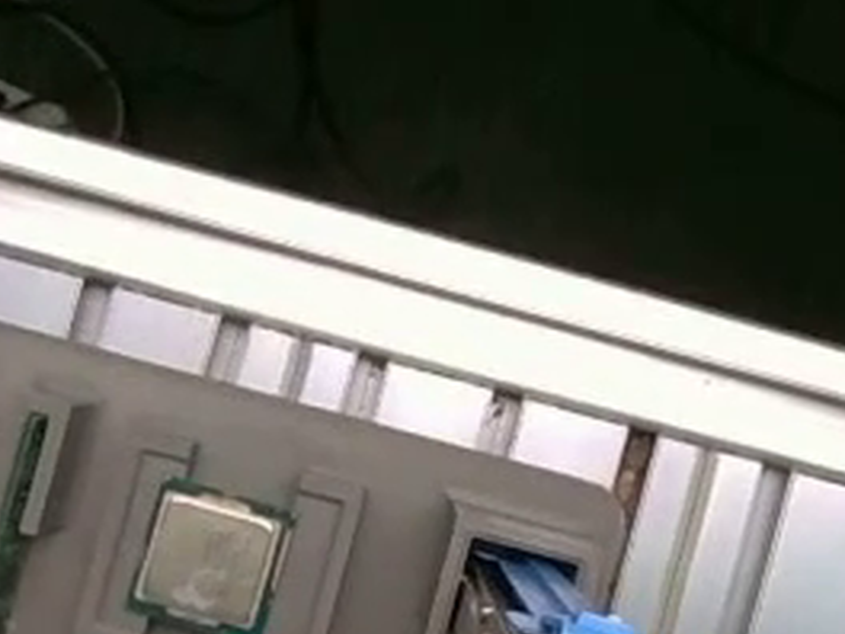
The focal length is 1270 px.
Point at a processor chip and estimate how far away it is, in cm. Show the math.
Position in the image: (212, 549)
Opposite edges: (192, 624), (229, 498)
Size in pixels = √((229 − 192)² + (624 − 498)²) = 131 px
True size ≈ 3.5 cm
Depth = focal length × true size / size in pixels = 1270 × 3.5 / 131 = 33.9 cm
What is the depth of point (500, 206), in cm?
119.5
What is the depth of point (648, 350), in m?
0.363
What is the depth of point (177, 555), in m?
0.335
